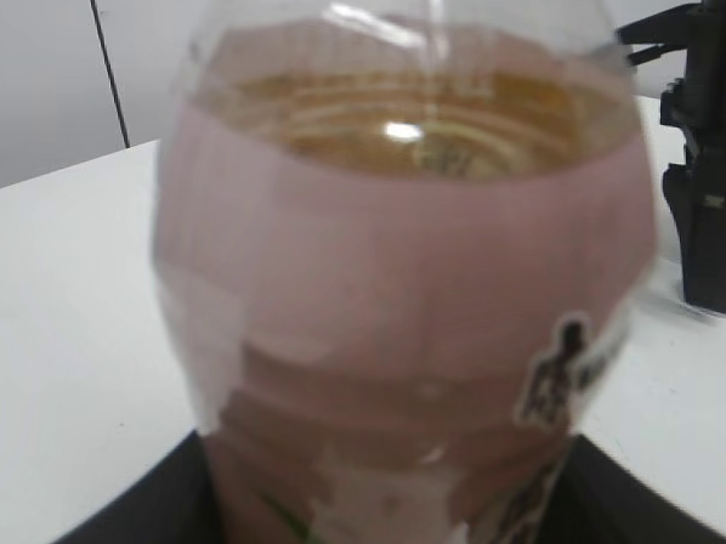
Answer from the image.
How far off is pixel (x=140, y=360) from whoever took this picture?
28.0cm
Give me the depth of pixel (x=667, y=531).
7.3cm
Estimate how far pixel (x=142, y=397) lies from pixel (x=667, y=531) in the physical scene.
22.8cm
